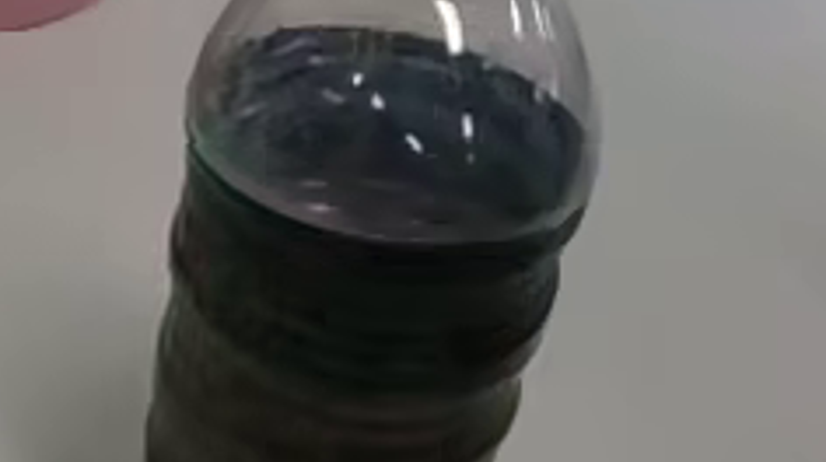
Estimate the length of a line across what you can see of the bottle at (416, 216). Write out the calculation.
True span ≈ 6.2 cm
Edges: (187, 189), (569, 235)
Apparent span = √((569 − 187)² + (235 − 189)²) = 385 px
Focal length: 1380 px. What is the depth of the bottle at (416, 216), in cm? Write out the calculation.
Distance = focal length × true span ÷ apparent span = 1380 × 6.2 ÷ 385 = 22.2 cm
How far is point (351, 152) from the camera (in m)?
0.204
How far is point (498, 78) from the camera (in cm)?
20.5
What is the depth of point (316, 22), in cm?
20.6
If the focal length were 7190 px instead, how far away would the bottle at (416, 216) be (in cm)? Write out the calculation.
Distance = focal length × true span ÷ apparent span = 7190 × 6.2 ÷ 385 = 115.8 cm
